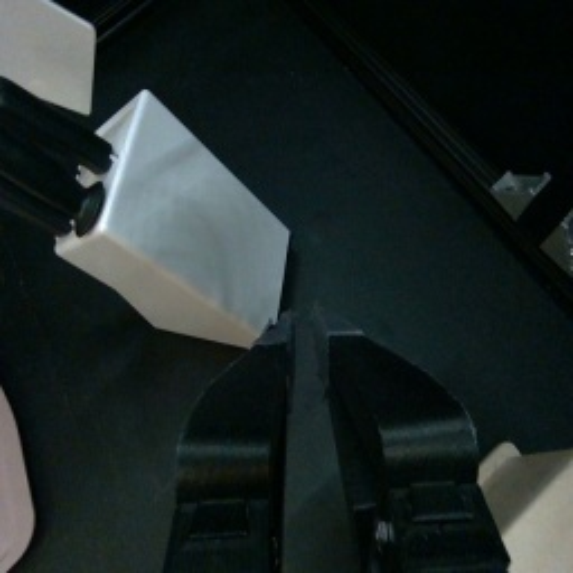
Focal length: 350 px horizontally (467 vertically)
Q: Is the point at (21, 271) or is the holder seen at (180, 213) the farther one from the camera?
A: the point at (21, 271)
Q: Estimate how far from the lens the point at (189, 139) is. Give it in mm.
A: 217 mm
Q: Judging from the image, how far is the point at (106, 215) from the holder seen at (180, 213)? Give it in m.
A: 0.043 m
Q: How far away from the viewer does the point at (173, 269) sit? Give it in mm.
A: 203 mm
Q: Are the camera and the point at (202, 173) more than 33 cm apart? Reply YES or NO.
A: NO
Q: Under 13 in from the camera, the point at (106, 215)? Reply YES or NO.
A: YES
